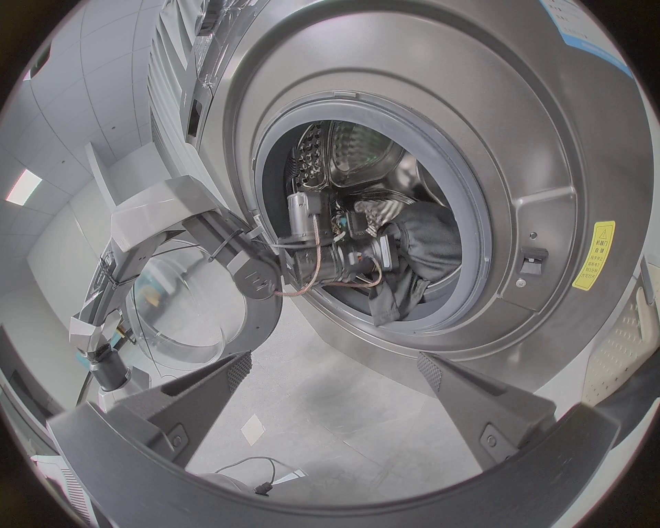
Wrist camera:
From where the picture was taken, the door seal @ (474, 251) is about 11 centimeters away.
From the camera, pixel (269, 377) is more distant than pixel (352, 319) by 27 centimeters.
From the lens, pixel (278, 422) is about 45 centimeters away.
The estimated distance from pixel (380, 218) to the door seal @ (474, 251) is 40 centimeters.
Subtracting the depth of pixel (324, 384) from that of pixel (291, 363) gives 11 centimeters.
The estimated depth of pixel (380, 218) from the camera is 49 centimeters.
